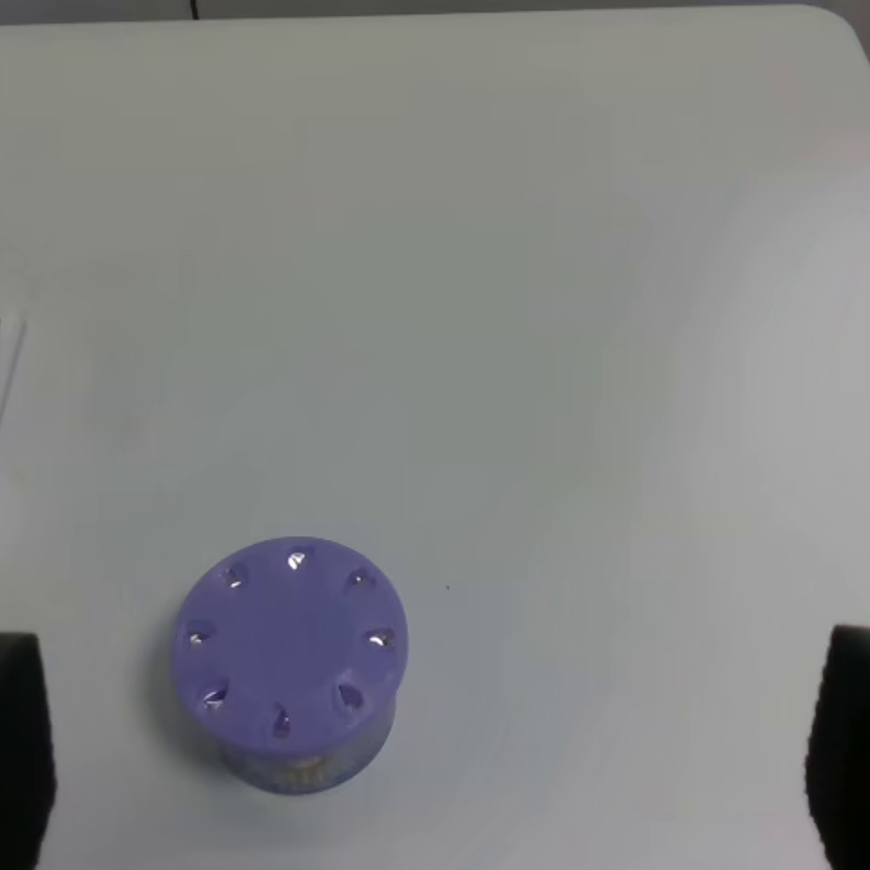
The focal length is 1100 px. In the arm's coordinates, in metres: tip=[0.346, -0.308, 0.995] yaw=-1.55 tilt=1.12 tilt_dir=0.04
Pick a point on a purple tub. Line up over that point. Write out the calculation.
Purple tub: pixel (292, 660)
Spot straight below the gripper: below the image
Error right in the image ≈ -0.040 m
Error up in the image ≈ 0.120 m
Image right, in the arm's axes = (cos(yaw), sin(yaw)) = (cos(-1.55), sin(-1.55)) = (0.021, -1.000)
Image up, in the arm's axes = (-sin(yaw), cos(yaw)) = (1.000, 0.021)
Move = error right × image right + error up × image up = -0.040 × (0.021, -1.000) + 0.120 × (1.000, 0.021) = (0.119, 0.043) m
New position = tip + move = (0.346, -0.308) + (0.119, 0.043) = (0.465, -0.265) m
Distance to move = √(0.119² + 0.043²) = 0.127 m
Already lined up (within 0.02 m)? 0.127 ≥ 0.02, so no
